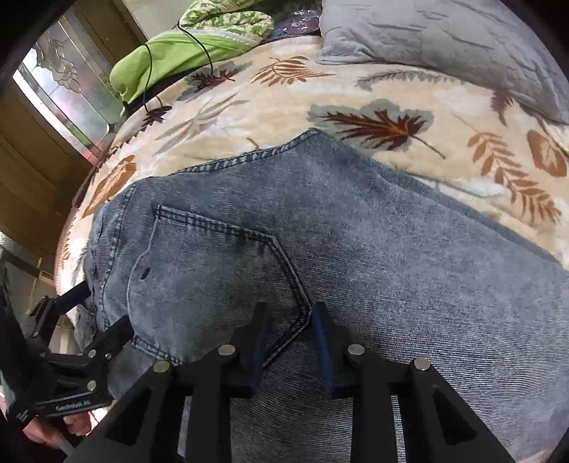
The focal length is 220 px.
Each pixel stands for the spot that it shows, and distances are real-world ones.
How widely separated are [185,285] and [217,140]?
0.179 metres

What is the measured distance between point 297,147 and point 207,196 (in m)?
0.079

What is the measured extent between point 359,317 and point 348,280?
2.2 cm

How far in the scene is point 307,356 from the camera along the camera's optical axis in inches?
4.14

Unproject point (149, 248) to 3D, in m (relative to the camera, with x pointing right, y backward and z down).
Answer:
(-0.104, -0.140, -0.002)

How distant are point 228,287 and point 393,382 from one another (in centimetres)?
10.3

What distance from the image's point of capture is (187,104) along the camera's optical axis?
1.075ft

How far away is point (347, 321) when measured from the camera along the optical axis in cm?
10.9

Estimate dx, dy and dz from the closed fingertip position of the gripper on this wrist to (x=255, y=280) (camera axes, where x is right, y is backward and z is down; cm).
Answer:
(-2.1, -0.1, -1.8)

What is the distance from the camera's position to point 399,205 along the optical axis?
134mm

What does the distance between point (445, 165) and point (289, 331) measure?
7.66 inches

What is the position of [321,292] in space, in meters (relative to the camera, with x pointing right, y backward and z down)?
(0.019, -0.120, 0.023)

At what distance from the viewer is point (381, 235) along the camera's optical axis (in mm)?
128

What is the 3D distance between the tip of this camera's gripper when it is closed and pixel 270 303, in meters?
0.015

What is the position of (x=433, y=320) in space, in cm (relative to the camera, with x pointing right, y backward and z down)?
(8.0, -9.7, 3.8)

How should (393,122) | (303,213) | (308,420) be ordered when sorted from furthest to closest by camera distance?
(393,122)
(303,213)
(308,420)

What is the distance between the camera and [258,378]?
0.071m

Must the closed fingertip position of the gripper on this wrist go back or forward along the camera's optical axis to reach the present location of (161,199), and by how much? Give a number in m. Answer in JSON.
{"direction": "forward", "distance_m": 0.021}

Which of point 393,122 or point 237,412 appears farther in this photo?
point 393,122

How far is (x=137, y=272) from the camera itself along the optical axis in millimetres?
132

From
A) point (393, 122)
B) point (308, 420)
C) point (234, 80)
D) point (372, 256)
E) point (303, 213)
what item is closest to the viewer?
point (308, 420)

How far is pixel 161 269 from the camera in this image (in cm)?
13.3

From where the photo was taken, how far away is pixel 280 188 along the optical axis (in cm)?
15.5

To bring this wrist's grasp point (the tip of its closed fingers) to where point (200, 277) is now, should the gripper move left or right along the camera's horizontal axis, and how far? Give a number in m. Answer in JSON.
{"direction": "left", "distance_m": 0.057}

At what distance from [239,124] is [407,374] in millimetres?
283

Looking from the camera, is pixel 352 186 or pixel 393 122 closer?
pixel 352 186

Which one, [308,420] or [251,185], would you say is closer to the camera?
[308,420]
